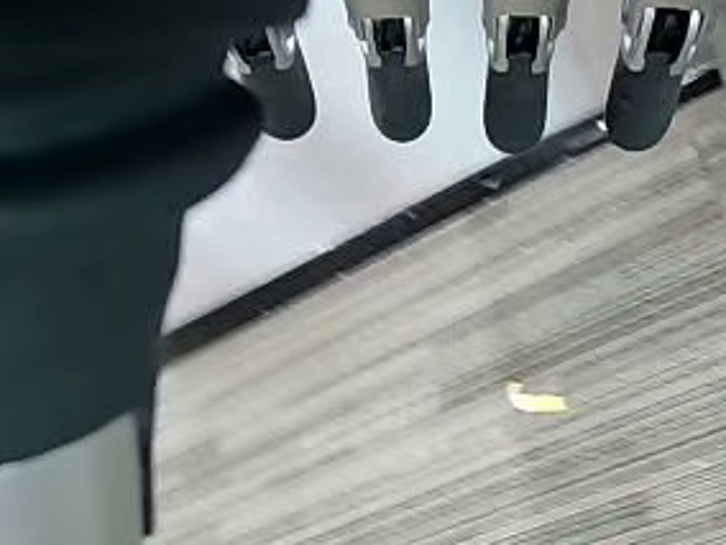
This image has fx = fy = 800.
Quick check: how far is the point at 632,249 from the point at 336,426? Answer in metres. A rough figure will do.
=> They're about 0.39 m apart.
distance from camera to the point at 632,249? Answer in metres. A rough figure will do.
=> 0.79 m.
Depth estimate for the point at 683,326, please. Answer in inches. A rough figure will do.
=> 29 in, roughly.
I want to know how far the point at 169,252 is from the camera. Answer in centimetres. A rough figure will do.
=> 7 cm.
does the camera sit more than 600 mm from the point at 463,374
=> yes
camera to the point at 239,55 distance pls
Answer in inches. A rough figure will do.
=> 6 in.
